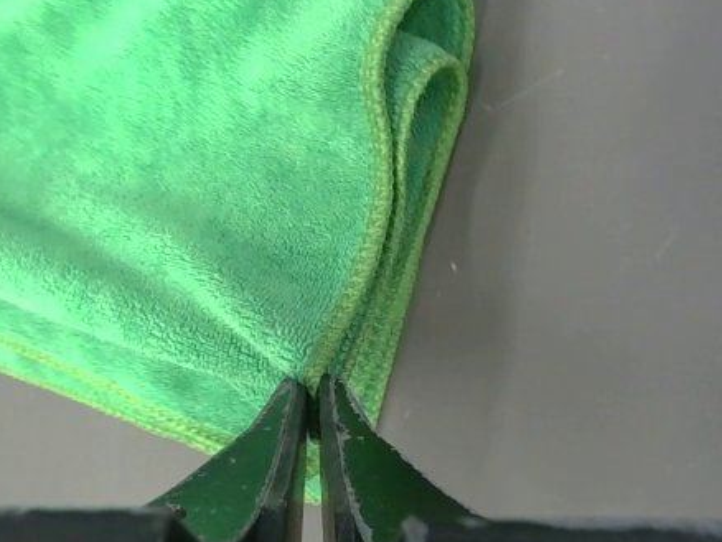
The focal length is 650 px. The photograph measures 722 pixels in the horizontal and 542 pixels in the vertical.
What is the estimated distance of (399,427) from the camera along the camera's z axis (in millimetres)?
191

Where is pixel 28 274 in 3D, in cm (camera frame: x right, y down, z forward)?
(-9.6, 0.1, 18.2)

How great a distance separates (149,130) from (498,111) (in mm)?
104

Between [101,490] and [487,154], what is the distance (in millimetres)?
179

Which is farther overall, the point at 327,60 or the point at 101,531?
the point at 327,60

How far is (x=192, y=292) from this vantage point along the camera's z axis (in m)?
0.174

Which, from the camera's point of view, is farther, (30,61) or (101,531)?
(30,61)

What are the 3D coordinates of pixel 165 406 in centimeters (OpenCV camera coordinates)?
(-6.4, 4.5, 20.8)

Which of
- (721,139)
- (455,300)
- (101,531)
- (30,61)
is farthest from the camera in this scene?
(30,61)

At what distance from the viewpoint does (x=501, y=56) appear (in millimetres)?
176

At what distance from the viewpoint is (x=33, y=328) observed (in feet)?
0.743

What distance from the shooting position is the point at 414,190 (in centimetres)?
17.6

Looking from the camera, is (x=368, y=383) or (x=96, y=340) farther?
(x=96, y=340)

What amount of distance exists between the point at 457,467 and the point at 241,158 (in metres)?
0.109

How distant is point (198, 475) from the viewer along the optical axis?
87mm

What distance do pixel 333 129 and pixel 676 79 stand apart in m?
0.086

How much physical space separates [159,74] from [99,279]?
0.065m

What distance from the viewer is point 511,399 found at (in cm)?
18.1

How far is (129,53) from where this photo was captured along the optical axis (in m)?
0.197

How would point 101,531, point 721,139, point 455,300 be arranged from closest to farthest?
point 101,531 → point 721,139 → point 455,300

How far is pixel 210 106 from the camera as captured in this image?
0.191 meters

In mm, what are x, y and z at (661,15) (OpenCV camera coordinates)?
(74, -62, 164)

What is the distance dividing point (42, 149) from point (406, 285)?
12.8cm
